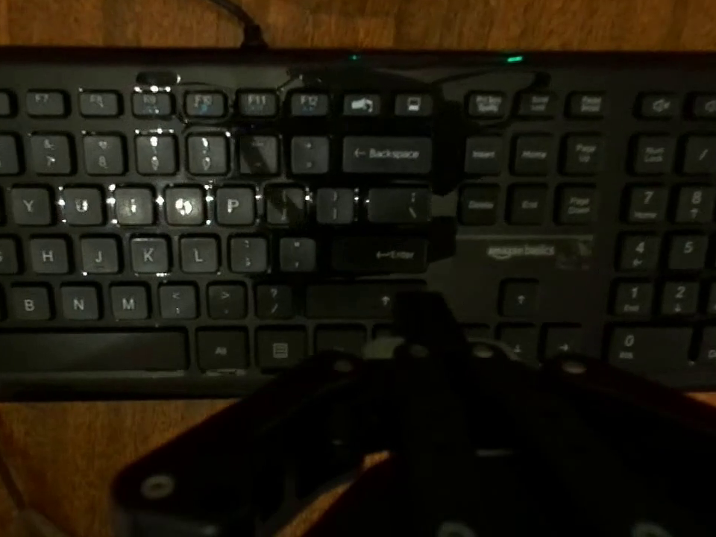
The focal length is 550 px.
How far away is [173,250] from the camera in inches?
8.11

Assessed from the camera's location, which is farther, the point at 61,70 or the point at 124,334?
the point at 124,334

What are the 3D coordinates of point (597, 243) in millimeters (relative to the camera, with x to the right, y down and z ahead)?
(93, -10, 223)

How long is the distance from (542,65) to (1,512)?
0.965 feet

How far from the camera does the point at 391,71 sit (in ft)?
0.654

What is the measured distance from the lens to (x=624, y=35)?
0.750 ft

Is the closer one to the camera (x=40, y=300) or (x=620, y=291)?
(x=40, y=300)

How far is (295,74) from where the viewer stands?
196 mm

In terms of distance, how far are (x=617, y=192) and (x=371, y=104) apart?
0.101m

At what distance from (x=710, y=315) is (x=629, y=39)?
11.7 cm

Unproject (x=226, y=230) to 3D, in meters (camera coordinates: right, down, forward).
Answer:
(-0.051, -0.015, 0.207)

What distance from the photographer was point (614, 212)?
8.69 inches

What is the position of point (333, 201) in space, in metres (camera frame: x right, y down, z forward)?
(-0.009, -0.025, 0.206)

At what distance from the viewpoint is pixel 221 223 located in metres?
0.203

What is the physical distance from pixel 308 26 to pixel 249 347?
0.426 feet

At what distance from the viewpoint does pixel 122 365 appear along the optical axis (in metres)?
0.212

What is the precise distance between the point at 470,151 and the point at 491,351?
0.099m

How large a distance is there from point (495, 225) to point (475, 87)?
0.170 ft

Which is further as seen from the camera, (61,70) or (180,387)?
(180,387)

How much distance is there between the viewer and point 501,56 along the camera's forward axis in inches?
8.08

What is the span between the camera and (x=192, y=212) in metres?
0.201
